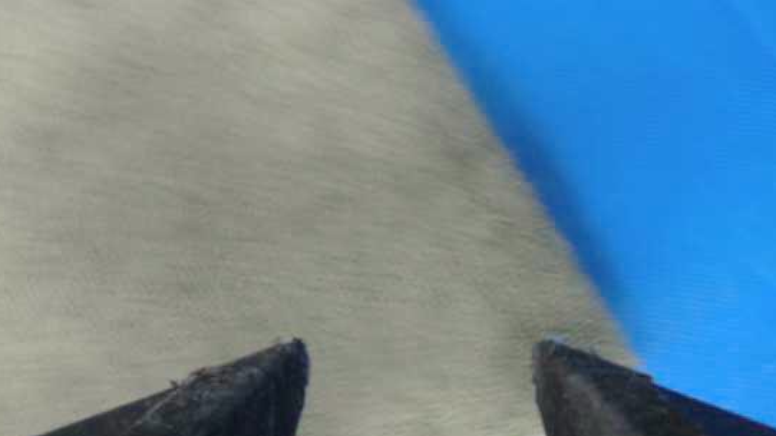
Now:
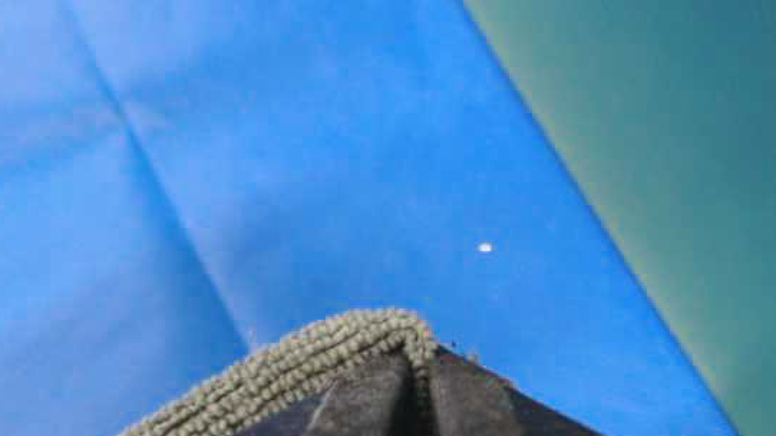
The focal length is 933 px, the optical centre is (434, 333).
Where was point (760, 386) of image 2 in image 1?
out of view
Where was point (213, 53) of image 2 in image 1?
out of view
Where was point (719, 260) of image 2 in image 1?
out of view
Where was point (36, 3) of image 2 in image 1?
out of view
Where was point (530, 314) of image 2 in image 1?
out of view
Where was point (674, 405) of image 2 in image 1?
out of view
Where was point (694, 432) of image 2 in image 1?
out of view
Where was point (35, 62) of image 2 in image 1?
out of view
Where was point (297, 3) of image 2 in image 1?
out of view
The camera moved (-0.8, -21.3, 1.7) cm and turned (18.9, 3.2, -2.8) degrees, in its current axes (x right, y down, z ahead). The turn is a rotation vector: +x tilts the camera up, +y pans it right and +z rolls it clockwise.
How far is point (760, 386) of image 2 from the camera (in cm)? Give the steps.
Same point in image 1: out of view, so can't triangulate
Depth ≈ 28.8 cm
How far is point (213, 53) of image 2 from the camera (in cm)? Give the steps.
Same point in image 1: out of view, so can't triangulate
Depth ≈ 34.6 cm
